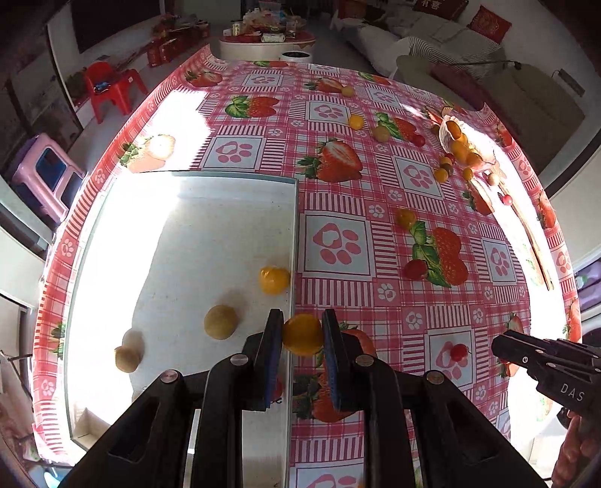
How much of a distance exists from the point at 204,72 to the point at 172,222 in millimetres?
398

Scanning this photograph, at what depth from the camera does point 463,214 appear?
27.0 centimetres

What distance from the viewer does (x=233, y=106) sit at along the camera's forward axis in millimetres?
311

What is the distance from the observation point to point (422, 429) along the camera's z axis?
0.164ft

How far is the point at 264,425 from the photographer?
148 mm

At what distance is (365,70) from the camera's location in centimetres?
145.8

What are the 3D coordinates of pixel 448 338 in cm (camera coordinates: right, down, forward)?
(15.2, 8.6, 19.6)

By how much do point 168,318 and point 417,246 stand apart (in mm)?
261

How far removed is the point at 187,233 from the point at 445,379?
0.228 meters

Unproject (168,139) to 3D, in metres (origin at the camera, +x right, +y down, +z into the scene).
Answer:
(-0.197, -0.172, 0.265)

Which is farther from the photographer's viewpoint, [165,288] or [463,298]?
[463,298]

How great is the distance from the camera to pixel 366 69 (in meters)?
1.465

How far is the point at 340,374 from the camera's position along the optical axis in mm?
74

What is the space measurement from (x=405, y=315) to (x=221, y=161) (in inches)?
10.58

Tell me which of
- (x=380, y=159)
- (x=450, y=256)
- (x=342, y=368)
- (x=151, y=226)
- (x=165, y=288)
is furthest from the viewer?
(x=380, y=159)

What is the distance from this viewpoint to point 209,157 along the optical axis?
0.257 meters

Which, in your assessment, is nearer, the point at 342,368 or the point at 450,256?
the point at 342,368
